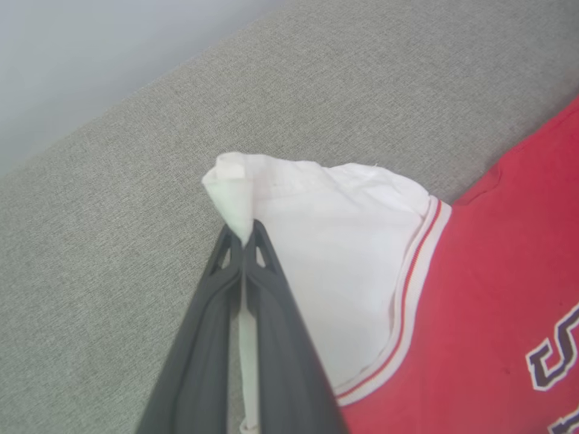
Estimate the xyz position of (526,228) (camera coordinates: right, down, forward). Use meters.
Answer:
(0.158, 0.008, 0.209)

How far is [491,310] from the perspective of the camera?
19.3cm

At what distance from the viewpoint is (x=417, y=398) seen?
0.177m

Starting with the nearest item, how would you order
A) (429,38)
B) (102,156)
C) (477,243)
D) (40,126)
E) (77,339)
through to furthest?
(77,339) → (477,243) → (102,156) → (429,38) → (40,126)

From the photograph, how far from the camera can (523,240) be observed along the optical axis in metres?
0.207

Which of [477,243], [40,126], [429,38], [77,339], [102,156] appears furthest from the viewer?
[40,126]

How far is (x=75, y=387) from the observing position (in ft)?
0.546

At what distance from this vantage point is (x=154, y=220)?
20.3 centimetres

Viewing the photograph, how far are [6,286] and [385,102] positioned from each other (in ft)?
1.038

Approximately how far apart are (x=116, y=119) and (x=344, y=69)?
204 millimetres

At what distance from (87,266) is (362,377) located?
19.6cm

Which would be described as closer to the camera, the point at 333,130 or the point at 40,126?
the point at 333,130

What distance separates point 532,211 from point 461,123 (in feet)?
0.260

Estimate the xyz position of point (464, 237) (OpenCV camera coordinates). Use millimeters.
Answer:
(114, 13, 204)

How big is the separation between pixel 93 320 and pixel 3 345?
2.64 inches

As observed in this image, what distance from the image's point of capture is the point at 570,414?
18.0 centimetres

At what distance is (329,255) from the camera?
0.201m

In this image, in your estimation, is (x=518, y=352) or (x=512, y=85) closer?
(x=518, y=352)

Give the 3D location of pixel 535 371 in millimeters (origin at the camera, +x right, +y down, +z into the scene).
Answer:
(146, 92, 186)

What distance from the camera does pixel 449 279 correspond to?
0.207m

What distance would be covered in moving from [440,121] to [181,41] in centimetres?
35.1

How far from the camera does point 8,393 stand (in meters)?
0.163

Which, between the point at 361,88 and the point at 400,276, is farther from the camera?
the point at 361,88
